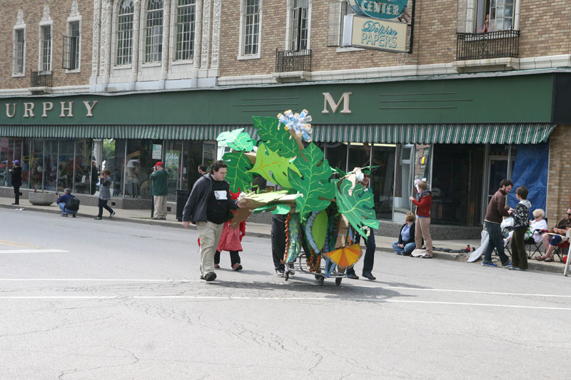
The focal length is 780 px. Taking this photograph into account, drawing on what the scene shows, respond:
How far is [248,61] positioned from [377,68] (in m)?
5.44

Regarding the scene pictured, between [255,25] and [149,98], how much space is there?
18.0 ft

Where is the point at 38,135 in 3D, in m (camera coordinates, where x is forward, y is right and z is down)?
(33.91, -10.67, -2.38)

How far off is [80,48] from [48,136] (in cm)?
431

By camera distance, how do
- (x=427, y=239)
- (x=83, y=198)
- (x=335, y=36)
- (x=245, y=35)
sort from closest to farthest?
1. (x=427, y=239)
2. (x=335, y=36)
3. (x=245, y=35)
4. (x=83, y=198)

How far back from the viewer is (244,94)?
25.5 metres

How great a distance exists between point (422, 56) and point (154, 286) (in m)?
12.8

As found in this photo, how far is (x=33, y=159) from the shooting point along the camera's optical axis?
115ft

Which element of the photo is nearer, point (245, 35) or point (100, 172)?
point (245, 35)

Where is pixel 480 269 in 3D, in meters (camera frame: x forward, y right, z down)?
(15.30, 3.81, 1.56)

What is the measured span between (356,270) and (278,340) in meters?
6.58

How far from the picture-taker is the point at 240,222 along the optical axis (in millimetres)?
12602

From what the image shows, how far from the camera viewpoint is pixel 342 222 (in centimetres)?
1095

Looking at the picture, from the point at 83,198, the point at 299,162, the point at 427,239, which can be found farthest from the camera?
the point at 83,198

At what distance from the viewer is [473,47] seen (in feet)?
65.0

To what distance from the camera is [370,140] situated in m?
22.0

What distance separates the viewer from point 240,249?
13.1 metres

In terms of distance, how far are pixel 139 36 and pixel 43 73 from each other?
636 centimetres

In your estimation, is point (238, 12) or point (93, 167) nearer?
point (238, 12)

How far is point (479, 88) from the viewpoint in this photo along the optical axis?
773 inches

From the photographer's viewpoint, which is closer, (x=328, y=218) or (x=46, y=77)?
(x=328, y=218)

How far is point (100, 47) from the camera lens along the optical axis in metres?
31.1

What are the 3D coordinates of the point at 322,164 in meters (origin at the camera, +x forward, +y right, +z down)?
(11.00, 0.53, -0.36)
